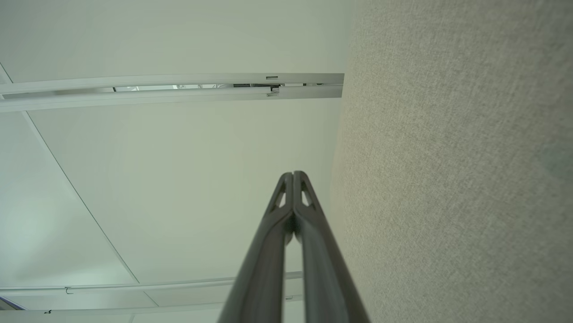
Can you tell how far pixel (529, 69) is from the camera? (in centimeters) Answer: Approximately 10.6 cm.
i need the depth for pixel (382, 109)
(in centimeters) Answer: Approximately 25.3 cm.
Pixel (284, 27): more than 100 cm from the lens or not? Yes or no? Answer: No.
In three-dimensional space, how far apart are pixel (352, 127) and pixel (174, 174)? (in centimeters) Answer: Approximately 67.9 cm.
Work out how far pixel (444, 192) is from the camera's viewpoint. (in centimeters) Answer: Approximately 16.4 cm.
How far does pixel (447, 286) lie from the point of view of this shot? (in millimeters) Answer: Approximately 161 mm.
